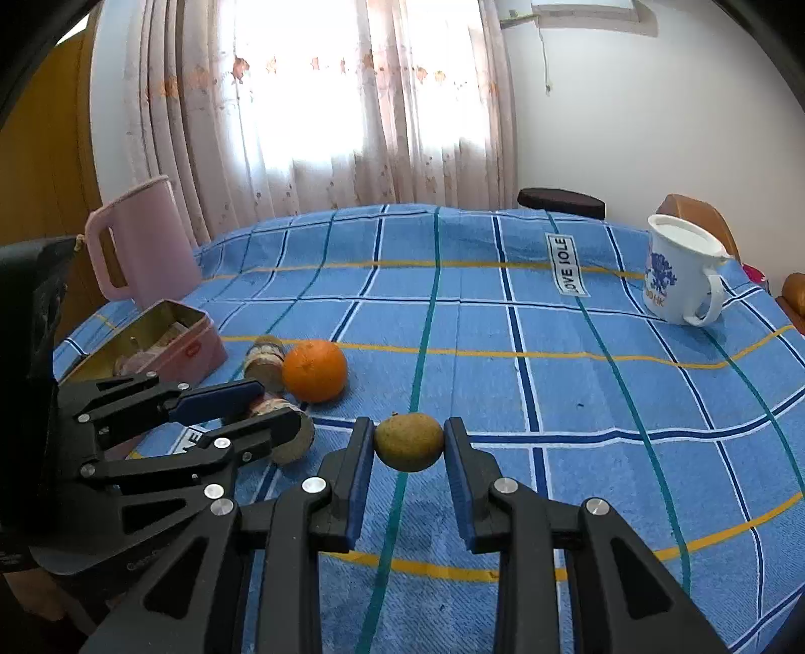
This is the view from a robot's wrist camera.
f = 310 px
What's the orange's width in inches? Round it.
2 inches
